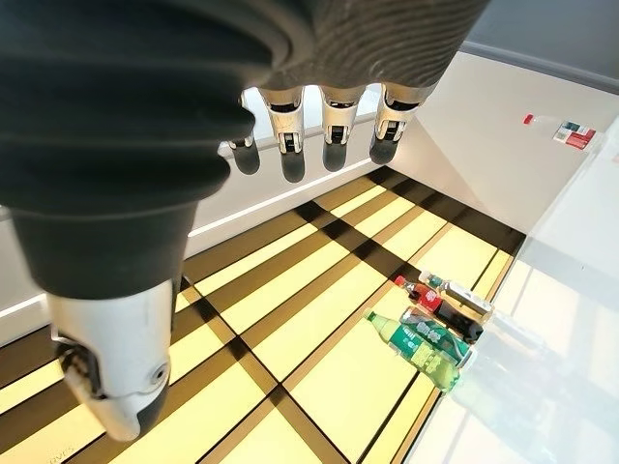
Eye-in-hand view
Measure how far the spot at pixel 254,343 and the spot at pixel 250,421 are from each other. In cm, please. 18.1 cm.
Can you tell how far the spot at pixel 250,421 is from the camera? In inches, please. 25.7 in.
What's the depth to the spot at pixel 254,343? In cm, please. 78.4 cm.
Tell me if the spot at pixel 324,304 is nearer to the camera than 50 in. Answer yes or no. Yes.
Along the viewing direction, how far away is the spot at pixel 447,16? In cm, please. 7.2 cm.
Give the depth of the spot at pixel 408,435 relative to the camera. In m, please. 0.654 m.
